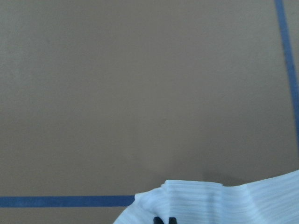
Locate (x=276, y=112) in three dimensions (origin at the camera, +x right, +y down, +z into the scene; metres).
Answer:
(0.140, -0.002, 0.239)

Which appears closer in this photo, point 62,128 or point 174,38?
point 62,128

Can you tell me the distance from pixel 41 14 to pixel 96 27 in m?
0.066

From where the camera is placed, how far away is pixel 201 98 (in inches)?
9.26

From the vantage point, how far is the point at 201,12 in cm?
25.9

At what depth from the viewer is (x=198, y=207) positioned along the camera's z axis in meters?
0.195

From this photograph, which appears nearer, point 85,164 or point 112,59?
point 85,164

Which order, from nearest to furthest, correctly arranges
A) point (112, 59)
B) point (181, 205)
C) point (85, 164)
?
point (181, 205) → point (85, 164) → point (112, 59)

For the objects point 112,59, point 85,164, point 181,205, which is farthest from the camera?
point 112,59

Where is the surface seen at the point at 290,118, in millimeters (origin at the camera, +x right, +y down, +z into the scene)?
(154, 6, 238)

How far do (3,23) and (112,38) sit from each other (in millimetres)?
126

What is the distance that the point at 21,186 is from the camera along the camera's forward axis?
0.695 ft

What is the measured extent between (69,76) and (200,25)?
16.1 centimetres

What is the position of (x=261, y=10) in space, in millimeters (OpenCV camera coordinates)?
(137, -126, 266)

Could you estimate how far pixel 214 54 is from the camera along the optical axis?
0.813 ft

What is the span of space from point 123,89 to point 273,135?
16.8cm

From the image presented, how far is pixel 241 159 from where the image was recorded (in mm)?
225

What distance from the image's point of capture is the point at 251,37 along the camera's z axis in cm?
25.6

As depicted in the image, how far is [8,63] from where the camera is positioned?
23.7cm

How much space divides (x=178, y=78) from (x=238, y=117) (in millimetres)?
77

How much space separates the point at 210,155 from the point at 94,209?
0.415 ft

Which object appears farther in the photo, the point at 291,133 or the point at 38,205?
the point at 291,133

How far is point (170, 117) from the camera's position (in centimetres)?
22.9
